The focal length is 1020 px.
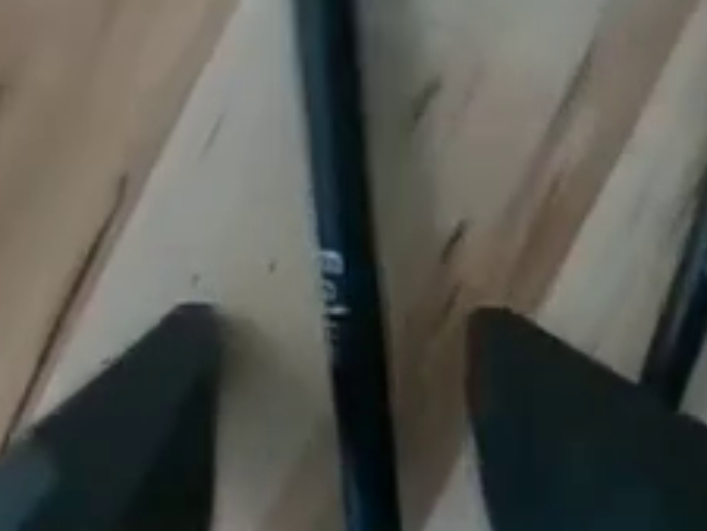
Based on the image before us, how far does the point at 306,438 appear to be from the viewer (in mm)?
103

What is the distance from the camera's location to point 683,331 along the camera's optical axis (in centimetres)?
10.1

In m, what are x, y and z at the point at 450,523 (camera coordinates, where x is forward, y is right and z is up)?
(0.106, 0.010, -0.026)

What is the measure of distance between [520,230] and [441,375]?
0.053 feet

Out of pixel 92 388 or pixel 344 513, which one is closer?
pixel 92 388

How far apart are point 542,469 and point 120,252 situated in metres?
0.04

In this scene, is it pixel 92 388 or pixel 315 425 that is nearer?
pixel 92 388

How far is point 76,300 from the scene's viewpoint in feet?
0.32

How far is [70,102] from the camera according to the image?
0.09 meters

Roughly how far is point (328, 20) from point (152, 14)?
0.054ft

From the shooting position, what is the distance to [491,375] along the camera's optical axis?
98mm

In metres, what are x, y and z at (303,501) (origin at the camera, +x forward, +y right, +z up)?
(0.104, -0.005, -0.023)

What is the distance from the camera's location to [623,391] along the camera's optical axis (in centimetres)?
8.8

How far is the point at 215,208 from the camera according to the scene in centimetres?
9.7

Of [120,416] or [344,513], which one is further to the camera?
[344,513]

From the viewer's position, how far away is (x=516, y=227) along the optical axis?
10.1 centimetres

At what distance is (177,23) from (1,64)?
0.02 metres

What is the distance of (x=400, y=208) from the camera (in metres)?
0.10

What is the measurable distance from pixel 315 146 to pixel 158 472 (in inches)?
1.41

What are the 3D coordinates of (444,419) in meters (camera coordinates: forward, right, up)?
(0.104, 0.009, -0.015)

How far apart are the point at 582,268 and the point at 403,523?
0.102 ft
